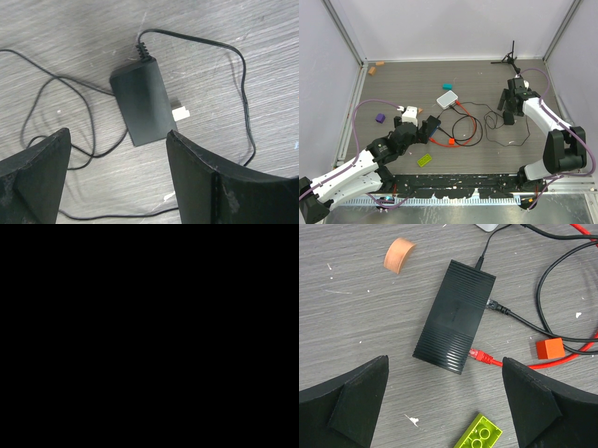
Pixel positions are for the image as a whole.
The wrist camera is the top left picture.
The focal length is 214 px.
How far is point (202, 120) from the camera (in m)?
0.22
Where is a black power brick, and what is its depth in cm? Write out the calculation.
Position in the image: (144, 106)
Endpoints: (117, 102), (164, 86)
Size in pixels = sqrt((164 - 117)^2 + (102 - 86)^2) = 50 px
Physical size: about 4.4 cm
Depth = focal length * physical size / size in pixels = 214 * 4.4 / 50 = 18.8 cm
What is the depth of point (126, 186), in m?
0.26
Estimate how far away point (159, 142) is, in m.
0.23
